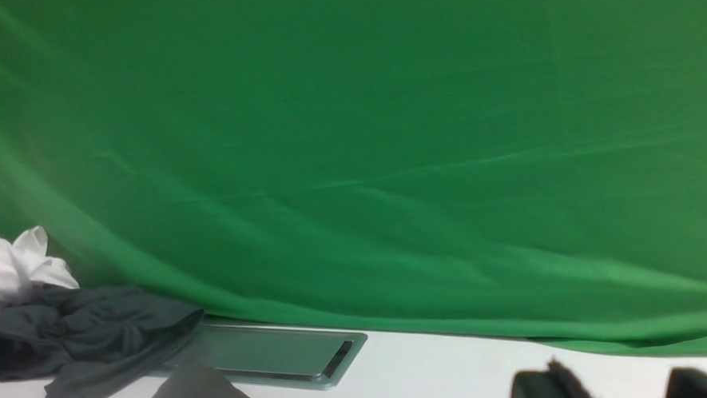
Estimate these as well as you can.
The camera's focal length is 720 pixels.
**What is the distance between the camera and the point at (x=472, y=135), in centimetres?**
Roughly 71.3 cm.

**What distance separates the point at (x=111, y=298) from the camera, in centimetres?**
Its depth is about 85.5 cm.

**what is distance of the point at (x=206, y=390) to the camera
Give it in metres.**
It's 0.628 m away.

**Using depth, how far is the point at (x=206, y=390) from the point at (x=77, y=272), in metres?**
About 0.394 m apart.

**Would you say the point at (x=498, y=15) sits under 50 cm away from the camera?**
no

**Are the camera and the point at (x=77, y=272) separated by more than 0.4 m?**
yes

